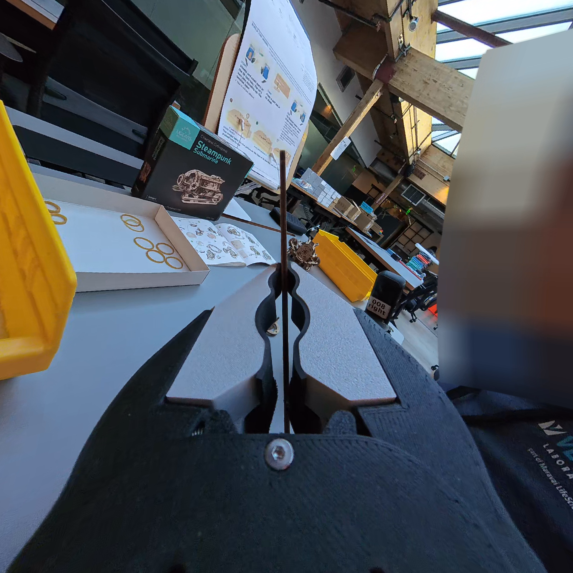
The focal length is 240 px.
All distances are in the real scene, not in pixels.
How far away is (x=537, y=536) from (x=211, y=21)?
5.06m

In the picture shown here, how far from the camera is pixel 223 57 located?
0.46m

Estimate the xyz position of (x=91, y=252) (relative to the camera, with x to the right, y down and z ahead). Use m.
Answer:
(-0.243, -0.043, 0.299)

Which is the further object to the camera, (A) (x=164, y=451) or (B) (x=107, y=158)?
(B) (x=107, y=158)

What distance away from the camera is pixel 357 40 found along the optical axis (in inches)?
174.24

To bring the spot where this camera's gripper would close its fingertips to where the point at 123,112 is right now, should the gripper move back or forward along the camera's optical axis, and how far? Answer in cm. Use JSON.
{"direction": "forward", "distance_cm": 95.6}

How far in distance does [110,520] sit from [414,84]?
571.8cm

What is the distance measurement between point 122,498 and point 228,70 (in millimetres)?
646

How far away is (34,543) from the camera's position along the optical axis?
43mm

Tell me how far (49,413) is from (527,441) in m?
0.44

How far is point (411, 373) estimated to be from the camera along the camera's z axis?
7.1cm

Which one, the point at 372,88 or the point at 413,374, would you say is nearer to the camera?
the point at 413,374

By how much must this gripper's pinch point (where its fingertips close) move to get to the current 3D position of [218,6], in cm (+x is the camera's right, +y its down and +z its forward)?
(-91.3, -374.8, 308.0)

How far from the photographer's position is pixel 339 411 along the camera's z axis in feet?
0.20

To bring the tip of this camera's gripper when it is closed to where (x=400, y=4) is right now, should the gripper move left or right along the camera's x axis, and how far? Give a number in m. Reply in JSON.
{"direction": "right", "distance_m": 1.572}

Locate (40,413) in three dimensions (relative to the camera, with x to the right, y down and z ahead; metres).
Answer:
(-0.175, 0.090, 0.171)

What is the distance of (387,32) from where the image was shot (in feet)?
12.03

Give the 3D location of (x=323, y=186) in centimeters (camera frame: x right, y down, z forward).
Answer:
(54.1, -146.6, 353.0)

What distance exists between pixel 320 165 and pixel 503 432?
5387 millimetres

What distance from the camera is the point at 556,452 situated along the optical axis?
0.23 meters

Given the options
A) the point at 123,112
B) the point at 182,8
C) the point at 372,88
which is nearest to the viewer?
the point at 123,112

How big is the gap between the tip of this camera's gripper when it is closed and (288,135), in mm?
662

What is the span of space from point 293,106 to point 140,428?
78.0 centimetres

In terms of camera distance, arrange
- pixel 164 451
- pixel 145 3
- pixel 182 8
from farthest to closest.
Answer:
pixel 182 8
pixel 145 3
pixel 164 451

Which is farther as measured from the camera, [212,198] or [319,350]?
[212,198]

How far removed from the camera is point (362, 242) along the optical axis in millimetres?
2004

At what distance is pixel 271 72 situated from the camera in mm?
549
